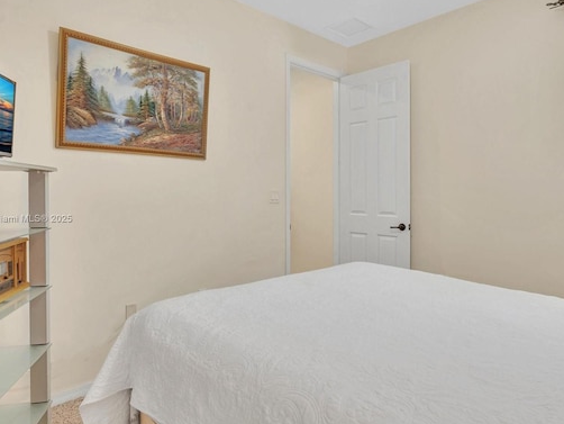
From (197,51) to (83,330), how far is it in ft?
6.65

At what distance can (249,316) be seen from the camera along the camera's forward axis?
1446 millimetres

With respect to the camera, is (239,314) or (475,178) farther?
(475,178)

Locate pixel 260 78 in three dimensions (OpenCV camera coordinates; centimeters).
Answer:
(-18, -110, 322)

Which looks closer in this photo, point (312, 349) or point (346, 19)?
point (312, 349)

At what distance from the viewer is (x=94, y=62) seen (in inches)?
92.6

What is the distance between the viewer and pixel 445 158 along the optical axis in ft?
10.4

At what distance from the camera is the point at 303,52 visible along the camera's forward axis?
353 cm

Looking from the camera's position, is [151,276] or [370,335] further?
[151,276]

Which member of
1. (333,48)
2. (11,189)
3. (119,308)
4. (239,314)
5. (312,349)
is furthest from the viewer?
(333,48)

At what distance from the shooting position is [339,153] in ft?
12.7

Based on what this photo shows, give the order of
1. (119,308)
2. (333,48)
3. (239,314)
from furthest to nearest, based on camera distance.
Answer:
(333,48)
(119,308)
(239,314)

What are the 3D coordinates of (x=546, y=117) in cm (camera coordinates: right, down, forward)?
(181, -64, 264)

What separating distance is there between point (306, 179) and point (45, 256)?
289cm

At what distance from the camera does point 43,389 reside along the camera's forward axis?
1.98 metres

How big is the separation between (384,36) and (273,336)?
3.22m

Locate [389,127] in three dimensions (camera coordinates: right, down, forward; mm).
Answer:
(961, -751, 3478)

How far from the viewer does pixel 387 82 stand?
3.49 meters

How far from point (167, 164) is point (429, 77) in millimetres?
2246

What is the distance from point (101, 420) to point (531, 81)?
3218mm

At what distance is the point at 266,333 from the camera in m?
1.27

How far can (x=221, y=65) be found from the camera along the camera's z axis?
117 inches

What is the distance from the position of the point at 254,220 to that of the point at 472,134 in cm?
185
